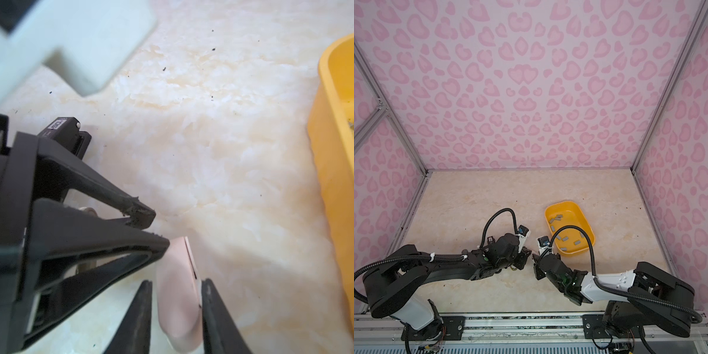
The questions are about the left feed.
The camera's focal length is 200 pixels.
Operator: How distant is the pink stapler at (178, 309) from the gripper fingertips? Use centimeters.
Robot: Roughly 1.4 cm
